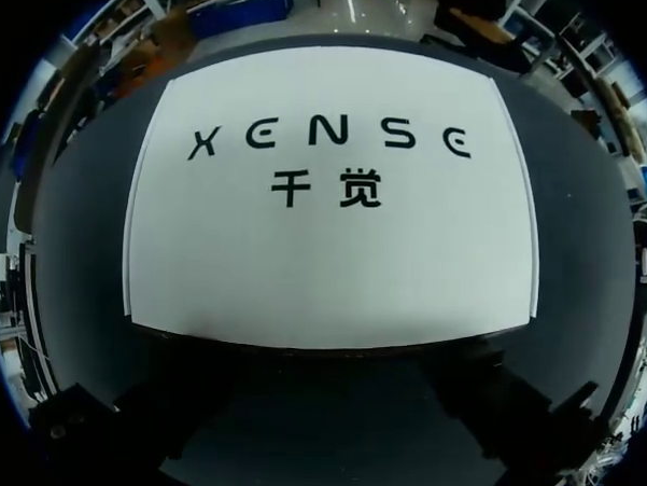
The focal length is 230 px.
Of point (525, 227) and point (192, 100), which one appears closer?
point (525, 227)

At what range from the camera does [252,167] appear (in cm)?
9.3

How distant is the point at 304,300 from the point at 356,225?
35 mm

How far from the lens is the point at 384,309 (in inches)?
3.19

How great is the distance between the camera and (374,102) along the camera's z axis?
0.308 ft

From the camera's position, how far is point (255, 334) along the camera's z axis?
0.271 ft

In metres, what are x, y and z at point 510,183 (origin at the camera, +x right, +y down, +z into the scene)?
(0.096, -0.032, 0.085)

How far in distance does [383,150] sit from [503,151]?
72mm

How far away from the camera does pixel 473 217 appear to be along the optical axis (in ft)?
0.275

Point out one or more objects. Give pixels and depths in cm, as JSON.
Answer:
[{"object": "white box", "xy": [331, 254], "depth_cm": 8.5}]

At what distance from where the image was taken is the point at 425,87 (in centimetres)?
9.4

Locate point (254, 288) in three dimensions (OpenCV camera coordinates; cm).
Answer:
(-2.7, 1.8, 8.5)

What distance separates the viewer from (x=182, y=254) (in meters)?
0.090

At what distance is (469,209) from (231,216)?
10.3 cm

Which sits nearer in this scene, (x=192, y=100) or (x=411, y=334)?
(x=411, y=334)

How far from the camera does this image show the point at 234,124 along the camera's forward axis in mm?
97

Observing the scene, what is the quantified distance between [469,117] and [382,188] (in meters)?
0.072
